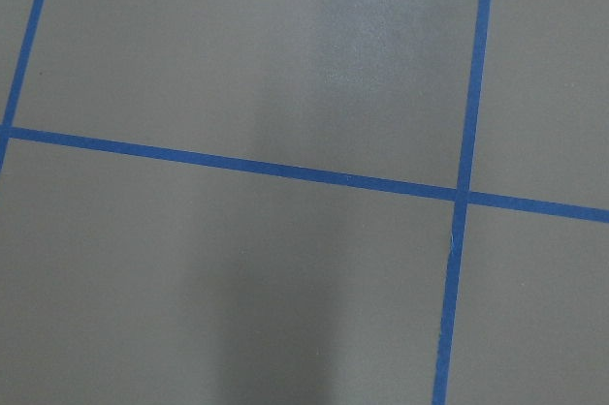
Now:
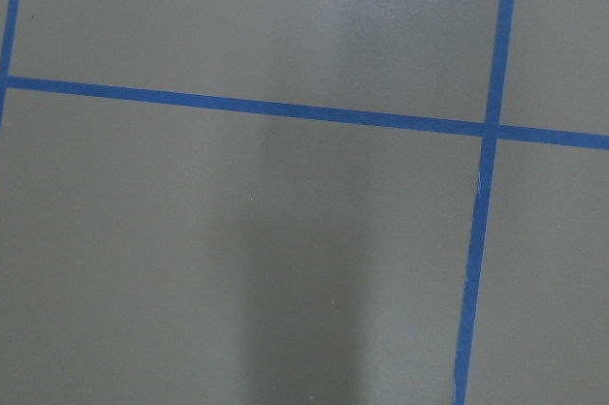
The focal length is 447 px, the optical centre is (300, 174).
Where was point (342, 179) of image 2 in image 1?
[327, 236]
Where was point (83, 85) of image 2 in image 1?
[85, 139]
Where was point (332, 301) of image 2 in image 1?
[315, 353]
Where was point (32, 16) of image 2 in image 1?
[39, 72]
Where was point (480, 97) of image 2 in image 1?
[452, 165]
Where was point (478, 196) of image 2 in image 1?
[451, 255]
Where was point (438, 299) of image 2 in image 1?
[414, 352]
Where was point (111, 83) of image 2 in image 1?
[112, 138]
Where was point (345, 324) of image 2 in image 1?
[327, 375]
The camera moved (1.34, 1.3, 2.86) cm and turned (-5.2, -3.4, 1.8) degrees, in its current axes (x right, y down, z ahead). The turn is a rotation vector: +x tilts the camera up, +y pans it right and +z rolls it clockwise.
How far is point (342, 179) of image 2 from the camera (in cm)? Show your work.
Same point in image 1: (327, 236)
Lens distortion: small
Corrected for the turn = (327, 236) rotated by (5.2, 3.4, -1.8) degrees = (355, 194)
Disparity in y = 194 - 179 = 15 px
Pixels from centre = 194 - 174 = 20 px
Depth = (focal length * move down - pixels from centre * move ahead) / disparity = (447 * 1.3 - 20 * 2.86) / 15 = (581.1 - 57.2) / 15 = 523.9 / 15 = 34.9 cm
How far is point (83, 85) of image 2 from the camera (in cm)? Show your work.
Same point in image 1: (85, 139)
Lens distortion: small
Corrected for the turn = (85, 139) rotated by (5.2, 3.4, -1.8) degrees = (113, 106)
Disparity in x = 113 - 83 = 30 px
Pixels from centre = 113 - 300 = -187 px
Depth = (focal length * move right - pixels from centre * move ahead) / disparity = (447 * 1.34 - (-187) * 2.86) / 30 = (598.98 - (-534.82)) / 30 = 1133.8 / 30 = 37.8 cm
